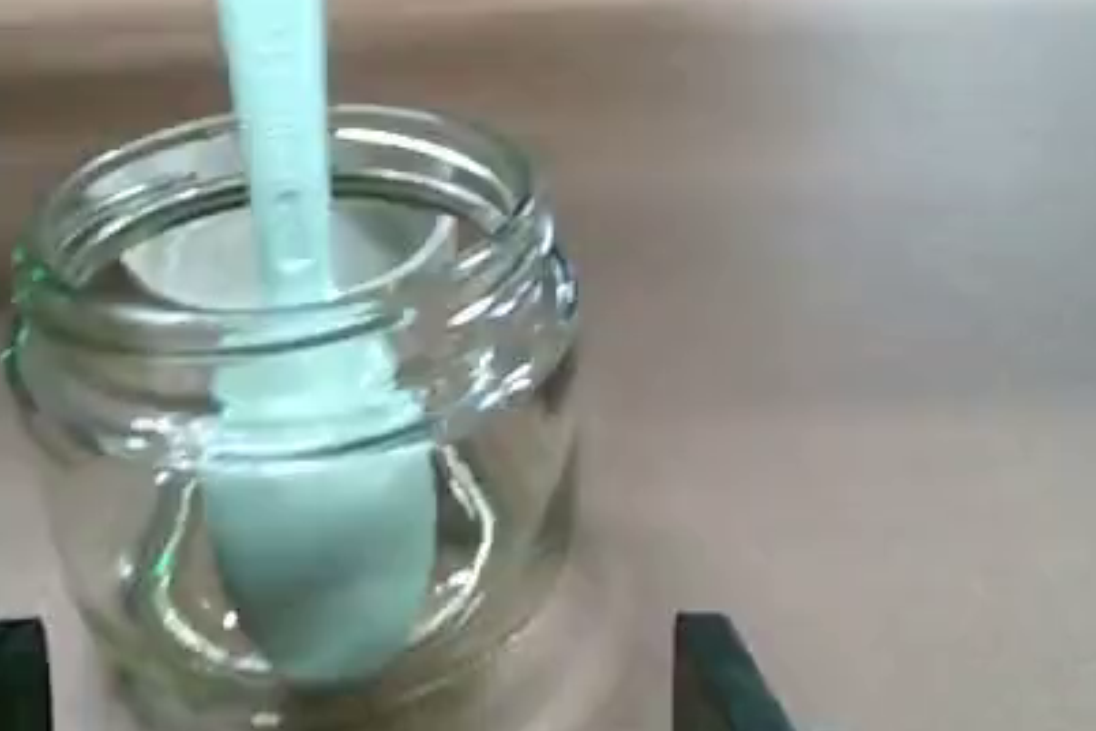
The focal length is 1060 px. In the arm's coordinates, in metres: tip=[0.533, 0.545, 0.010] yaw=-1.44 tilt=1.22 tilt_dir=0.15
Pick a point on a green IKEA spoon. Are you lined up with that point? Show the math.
Green IKEA spoon: at (287, 287)
Going straight down, the gripper lands at: (371, 633)
Error right in the picture ≈ -0.011 m
Error up in the picture ≈ 0.031 m
Picture right, in the arm's axes = (cos(yaw), sin(yaw)) = (cos(-1.44), sin(-1.44)) = (0.130, -0.991)
Picture up, in the arm's axes = (-sin(yaw), cos(yaw)) = (0.991, 0.130)
Move = error right × picture right + error up × picture up = -0.011 × (0.130, -0.991) + 0.031 × (0.991, 0.130) = (0.029, 0.015) m
Target = tip + move = (0.533, 0.545) + (0.029, 0.015) = (0.562, 0.560) m
Length of the move = √(0.029² + 0.015²) = 0.033 m
Lined up (within 0.02 m)? 0.033 ≥ 0.02, so no
